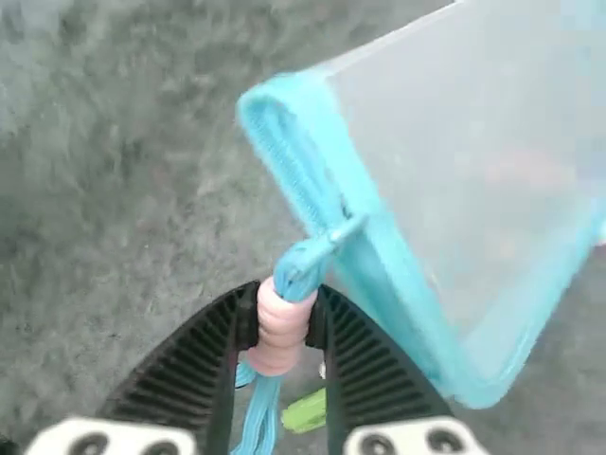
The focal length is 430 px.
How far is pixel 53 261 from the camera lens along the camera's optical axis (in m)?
0.222

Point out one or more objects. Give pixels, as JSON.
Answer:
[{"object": "blue cord", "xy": [256, 417]}]

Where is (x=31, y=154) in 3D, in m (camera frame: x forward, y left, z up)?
(0.216, 0.141, 0.037)

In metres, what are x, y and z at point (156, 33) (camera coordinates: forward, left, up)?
(0.216, 0.078, 0.098)

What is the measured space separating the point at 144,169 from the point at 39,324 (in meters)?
0.098

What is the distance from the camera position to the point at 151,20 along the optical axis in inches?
8.47

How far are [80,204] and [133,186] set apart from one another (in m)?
0.028

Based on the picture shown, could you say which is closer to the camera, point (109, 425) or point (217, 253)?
point (109, 425)

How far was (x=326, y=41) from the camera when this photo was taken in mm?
226

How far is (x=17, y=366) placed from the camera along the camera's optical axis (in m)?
0.224

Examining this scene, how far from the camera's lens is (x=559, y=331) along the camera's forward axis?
254 mm

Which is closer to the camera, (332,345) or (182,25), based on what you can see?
(332,345)

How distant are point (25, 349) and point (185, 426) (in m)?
0.193

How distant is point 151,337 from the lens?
0.229 meters

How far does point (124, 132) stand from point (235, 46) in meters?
0.072

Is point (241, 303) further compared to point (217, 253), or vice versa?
point (217, 253)

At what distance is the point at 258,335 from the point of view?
0.410ft

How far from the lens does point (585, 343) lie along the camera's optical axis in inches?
10.09
